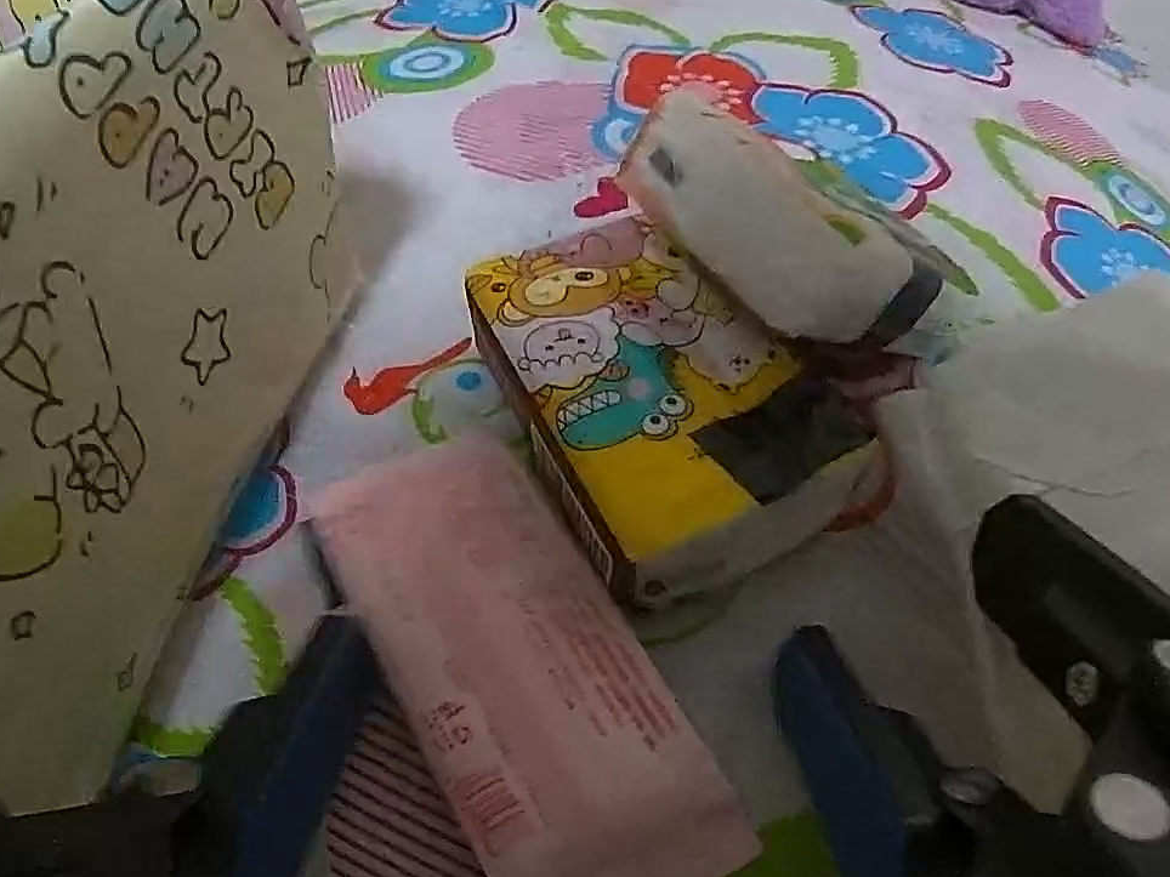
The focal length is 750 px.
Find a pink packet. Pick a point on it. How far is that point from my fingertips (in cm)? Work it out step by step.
Where the fingertips would meet: at (564, 632), depth ≈ 13.1 cm
Pink packet: at (595, 808), depth ≈ 10.3 cm
Ahead = object depth - fingertip depth = 10.3 - 13.1 = -2.8 cm
Right of the fingertips ≈ 0.5 cm
Down from the fingertips ≈ 2.1 cm
Total distance = √(ahead² + right² + down²) = √((-2.8)² + 0.5² + 2.1²) = 3.5 cm
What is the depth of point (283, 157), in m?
0.12
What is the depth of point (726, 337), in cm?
13.6
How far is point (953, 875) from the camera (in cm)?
6.4
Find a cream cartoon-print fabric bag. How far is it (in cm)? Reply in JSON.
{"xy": [43, 468], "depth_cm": 8.0}
